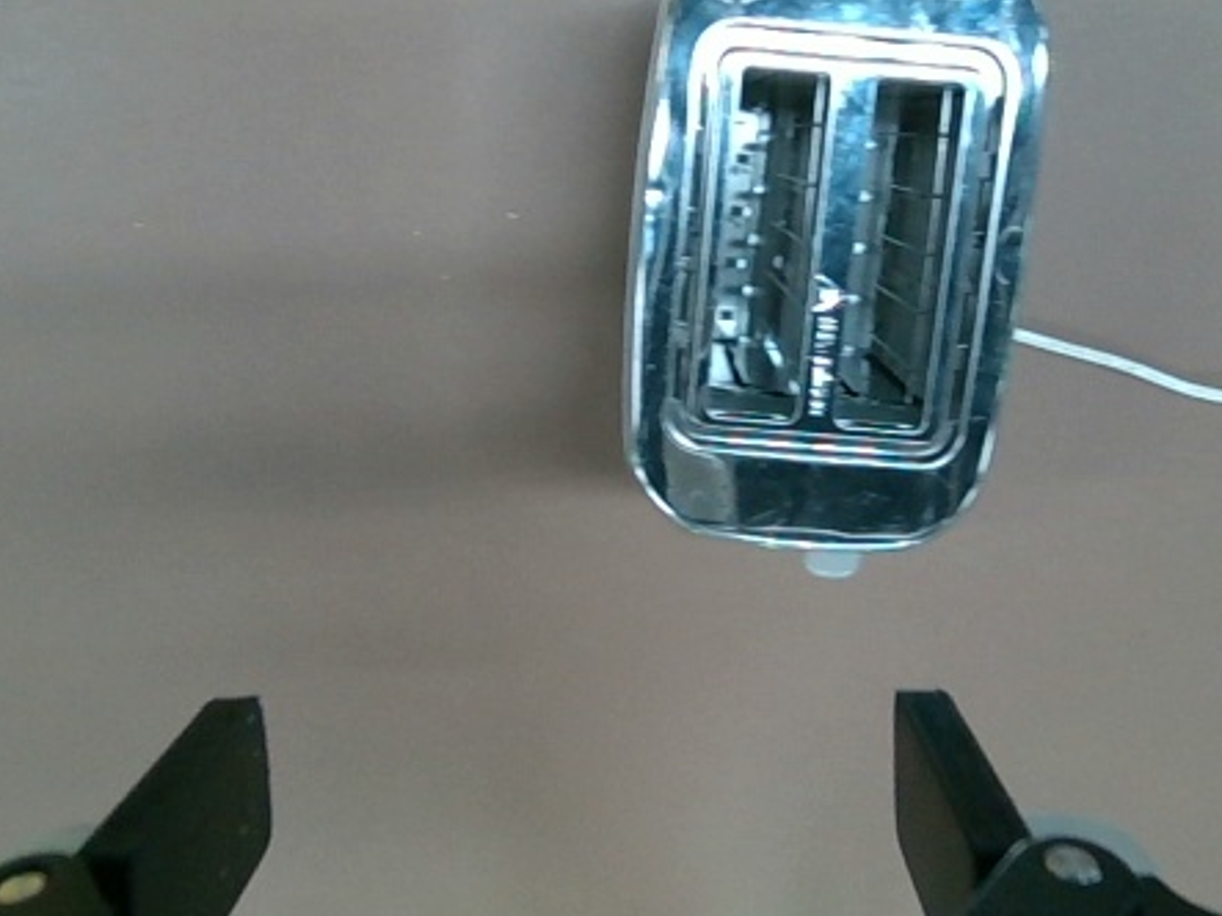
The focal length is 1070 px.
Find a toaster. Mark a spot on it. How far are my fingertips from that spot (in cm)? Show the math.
Where the fingertips would meet: pixel (582, 713), depth ≈ 16.4 cm
Toaster: pixel (839, 307), depth ≈ 42.2 cm
Forward = object depth - fingertip depth = 42.2 - 16.4 = 25.8 cm
Right of the fingertips ≈ 8.5 cm
Down from the fingertips ≈ -6.6 cm
Total distance = √(forward² + right² + down²) = √(25.8² + 8.5² + (-6.6)²) = 28.0 cm
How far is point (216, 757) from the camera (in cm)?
13.3
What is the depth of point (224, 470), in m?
0.621
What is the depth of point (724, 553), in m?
0.631
